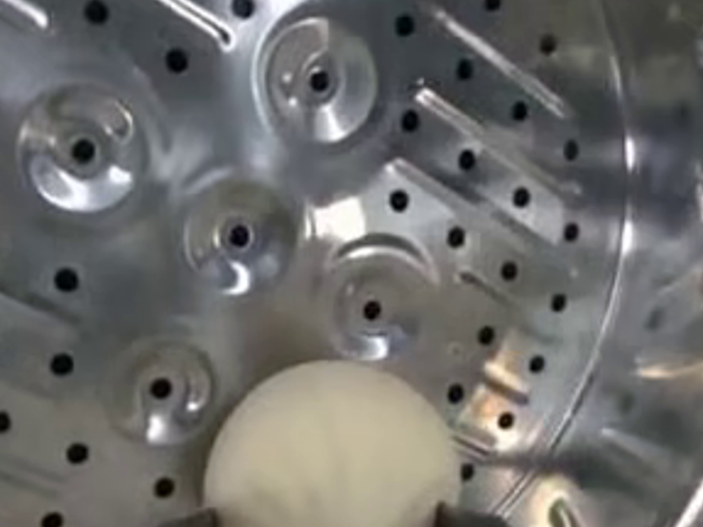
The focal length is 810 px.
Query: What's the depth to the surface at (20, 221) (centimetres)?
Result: around 21.4 centimetres
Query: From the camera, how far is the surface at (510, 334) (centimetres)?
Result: around 27.4 centimetres
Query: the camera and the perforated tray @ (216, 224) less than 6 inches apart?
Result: no
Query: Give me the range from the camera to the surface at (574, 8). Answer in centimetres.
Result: around 26.8 centimetres
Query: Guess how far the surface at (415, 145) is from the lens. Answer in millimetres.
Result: around 256 millimetres
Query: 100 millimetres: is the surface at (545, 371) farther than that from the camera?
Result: yes
